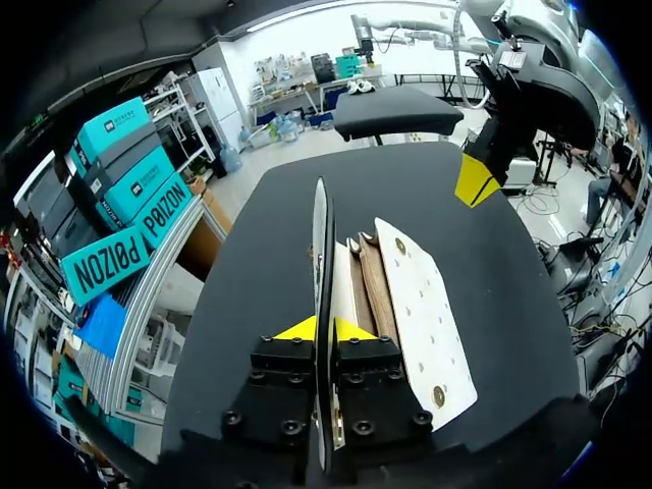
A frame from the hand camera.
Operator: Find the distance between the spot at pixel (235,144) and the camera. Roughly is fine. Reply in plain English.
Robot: In camera coordinates, the spot at pixel (235,144) has a depth of 355 centimeters.
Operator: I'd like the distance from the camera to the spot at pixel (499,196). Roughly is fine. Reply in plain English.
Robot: The spot at pixel (499,196) is at a depth of 38 centimeters.
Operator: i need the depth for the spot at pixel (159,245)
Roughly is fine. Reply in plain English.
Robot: The spot at pixel (159,245) is at a depth of 66 centimeters.
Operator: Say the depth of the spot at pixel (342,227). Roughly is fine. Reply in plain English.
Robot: The camera sees the spot at pixel (342,227) at a depth of 44 centimeters.
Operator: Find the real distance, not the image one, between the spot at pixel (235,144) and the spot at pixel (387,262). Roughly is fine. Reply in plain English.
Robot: The estimated distance from the spot at pixel (387,262) to the spot at pixel (235,144) is 425 centimeters.
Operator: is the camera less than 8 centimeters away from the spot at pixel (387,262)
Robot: No.
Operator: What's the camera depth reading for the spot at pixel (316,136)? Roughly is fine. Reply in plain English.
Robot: Relative to the camera, the spot at pixel (316,136) sits at a depth of 330 centimeters.
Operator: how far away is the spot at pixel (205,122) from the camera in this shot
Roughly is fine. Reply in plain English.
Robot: The distance from the camera to the spot at pixel (205,122) is 292 centimeters.
